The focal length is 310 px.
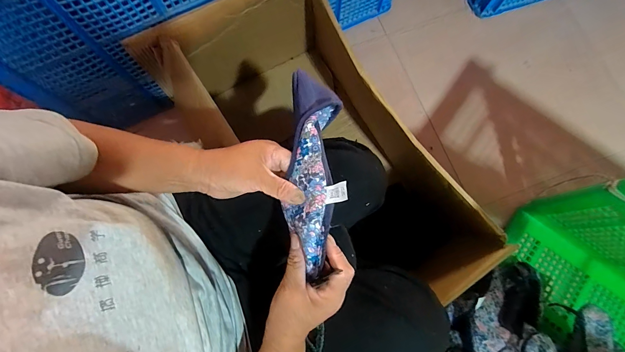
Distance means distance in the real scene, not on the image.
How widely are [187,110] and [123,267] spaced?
486mm

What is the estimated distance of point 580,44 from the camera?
1028mm

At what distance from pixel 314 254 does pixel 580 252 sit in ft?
2.865

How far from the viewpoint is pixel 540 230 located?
2.704 feet

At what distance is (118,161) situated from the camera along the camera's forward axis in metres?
0.338

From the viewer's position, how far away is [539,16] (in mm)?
1029

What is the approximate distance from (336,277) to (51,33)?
0.689 m

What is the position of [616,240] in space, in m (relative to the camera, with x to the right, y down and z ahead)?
(0.698, 0.148, 0.708)

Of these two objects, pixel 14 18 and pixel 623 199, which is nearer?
pixel 14 18

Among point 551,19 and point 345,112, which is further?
point 551,19

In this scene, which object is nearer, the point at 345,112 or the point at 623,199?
the point at 623,199

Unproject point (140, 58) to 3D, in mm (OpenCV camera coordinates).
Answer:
(-384, -261, 689)

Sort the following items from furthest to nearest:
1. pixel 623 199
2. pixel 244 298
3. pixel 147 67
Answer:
pixel 147 67, pixel 623 199, pixel 244 298

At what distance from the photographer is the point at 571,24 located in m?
1.029

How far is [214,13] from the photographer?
0.678m

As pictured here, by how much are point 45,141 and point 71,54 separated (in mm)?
494

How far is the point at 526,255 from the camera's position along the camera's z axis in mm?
832

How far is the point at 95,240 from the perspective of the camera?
24.8cm

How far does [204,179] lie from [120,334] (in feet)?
0.516

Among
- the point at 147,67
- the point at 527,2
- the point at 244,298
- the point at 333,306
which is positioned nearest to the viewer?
the point at 333,306

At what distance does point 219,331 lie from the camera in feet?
1.171

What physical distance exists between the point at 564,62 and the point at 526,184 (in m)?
0.471

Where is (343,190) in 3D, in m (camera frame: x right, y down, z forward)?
(0.033, 0.016, 0.324)
